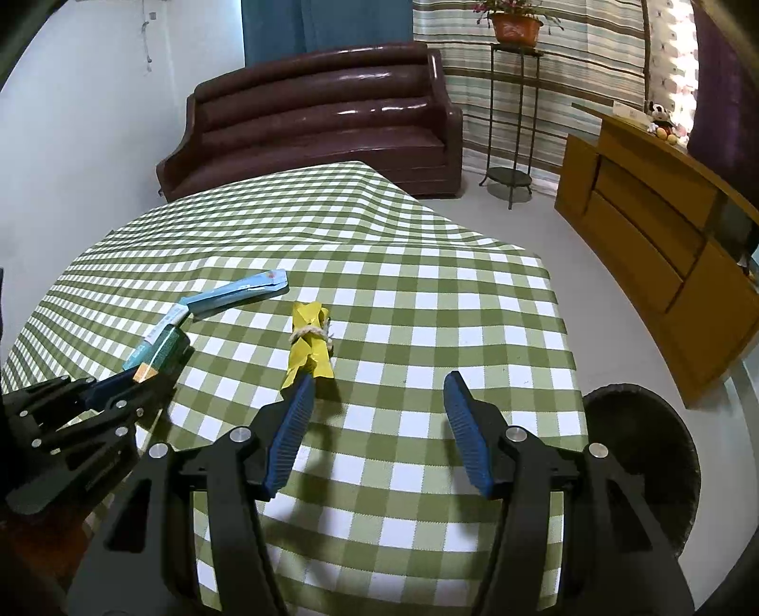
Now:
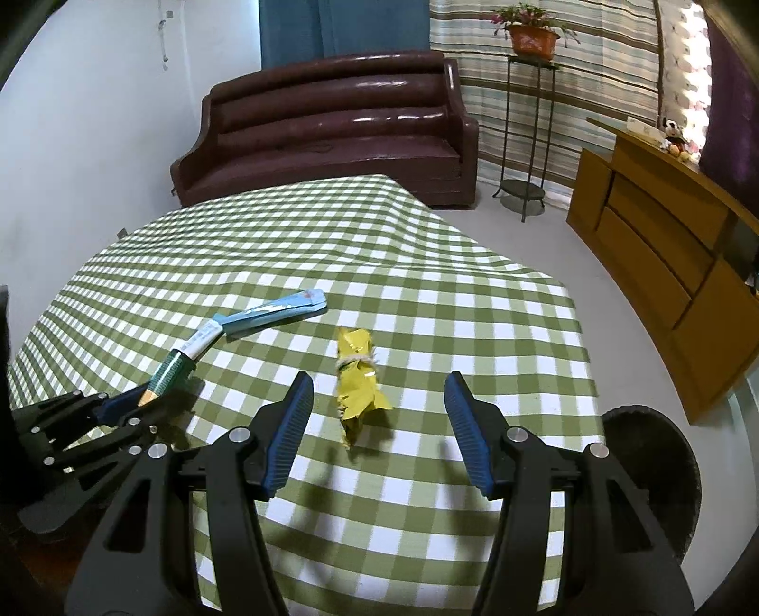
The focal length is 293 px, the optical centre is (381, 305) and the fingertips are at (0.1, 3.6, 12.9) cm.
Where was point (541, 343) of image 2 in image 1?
[510, 313]
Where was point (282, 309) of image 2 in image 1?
[244, 288]
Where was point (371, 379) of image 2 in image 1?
[322, 351]
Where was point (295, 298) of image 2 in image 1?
[258, 278]
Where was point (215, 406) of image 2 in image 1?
[179, 385]
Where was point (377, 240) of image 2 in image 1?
[346, 221]
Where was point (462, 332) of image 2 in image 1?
[424, 304]
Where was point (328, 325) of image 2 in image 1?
[287, 302]
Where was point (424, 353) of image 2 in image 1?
[382, 326]
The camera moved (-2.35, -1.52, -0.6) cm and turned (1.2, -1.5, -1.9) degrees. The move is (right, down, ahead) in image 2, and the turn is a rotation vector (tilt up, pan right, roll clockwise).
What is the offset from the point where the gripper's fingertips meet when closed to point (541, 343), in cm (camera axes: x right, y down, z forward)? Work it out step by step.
Same point in image 1: (510, 313)
Lens distortion: too large to triangulate
Depth ≈ 18.3 cm
Right of the camera ≈ 11.3 cm
Down from the camera ≈ 2.7 cm
Offset = (right, down, depth) - fingertips = (11.3, 2.7, 18.3) - (0.1, 3.6, 12.9) = (11.2, -0.9, 5.4) cm
Is that point where the fingertips would close? no
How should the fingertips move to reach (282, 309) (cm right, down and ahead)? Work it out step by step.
Same point in image 1: (244, 288)
Lens distortion: too large to triangulate
Depth ≈ 21.8 cm
Right of the camera ≈ -7.7 cm
Down from the camera ≈ 0.3 cm
Offset = (right, down, depth) - fingertips = (-7.7, 0.3, 21.8) - (0.1, 3.6, 12.9) = (-7.8, -3.3, 8.9) cm
Is that point where the fingertips would close? no
